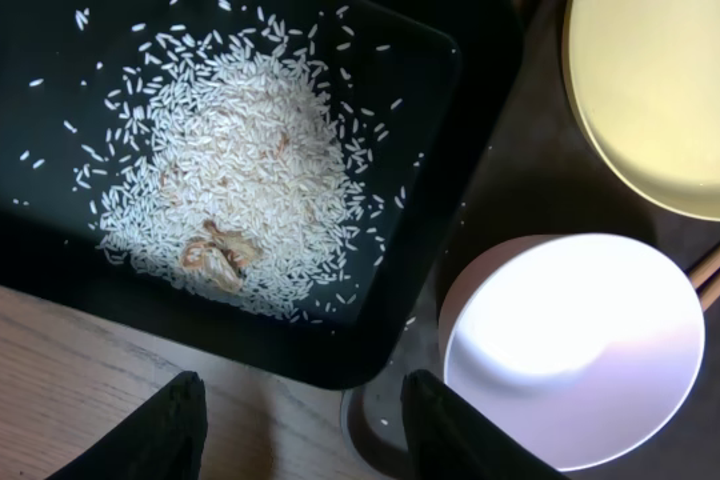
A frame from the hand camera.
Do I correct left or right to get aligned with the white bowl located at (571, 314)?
right
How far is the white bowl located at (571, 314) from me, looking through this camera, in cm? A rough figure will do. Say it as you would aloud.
twenty-four centimetres
